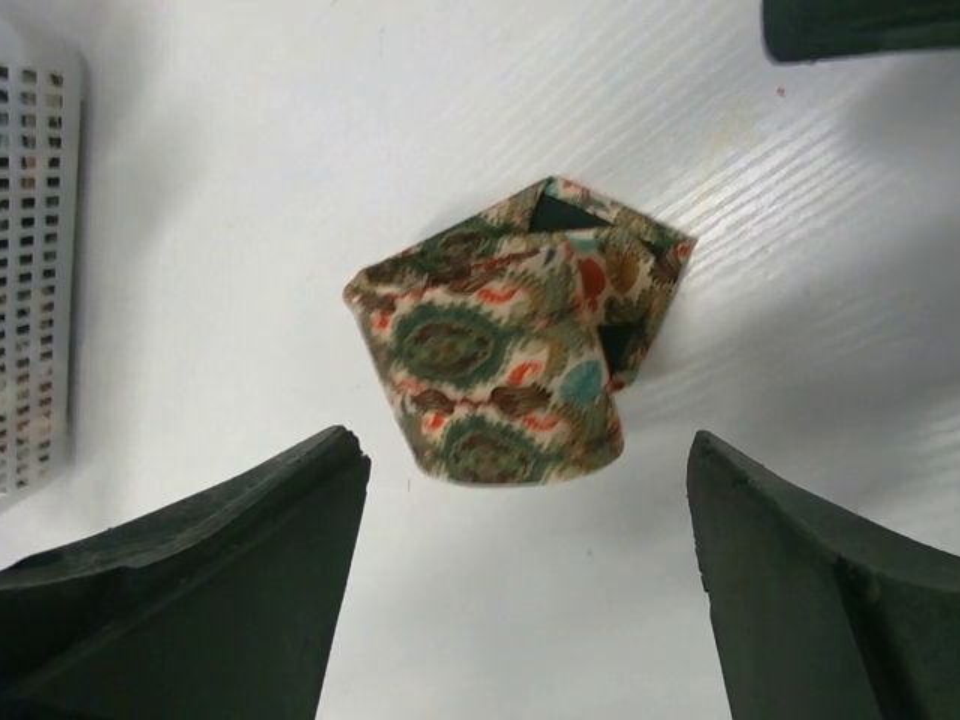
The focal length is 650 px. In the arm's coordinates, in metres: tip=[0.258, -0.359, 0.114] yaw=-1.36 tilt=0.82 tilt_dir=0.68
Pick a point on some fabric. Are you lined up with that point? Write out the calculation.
Fabric: at (509, 314)
Where the gripper would land if lowered vertically: (584, 407)
Offset right in the image ≈ -0.018 m
Offset up in the image ≈ 0.026 m
Image right, in the arm's axes = (cos(yaw), sin(yaw)) = (cos(-1.36), sin(-1.36)) = (0.209, -0.978)
Image up, in the arm's axes = (-sin(yaw), cos(yaw)) = (0.978, 0.209)
Move = offset right * image right + offset up * image up = -0.018 * (0.209, -0.978) + 0.026 * (0.978, 0.209) = (0.022, 0.023) m
Goal = tip + move = (0.258, -0.359) + (0.022, 0.023) = (0.280, -0.336) m
Length of the move = sqrt(0.022^2 + 0.023^2) = 0.032 m
Lined up (within 0.02 m)? 0.032 >= 0.02, so no
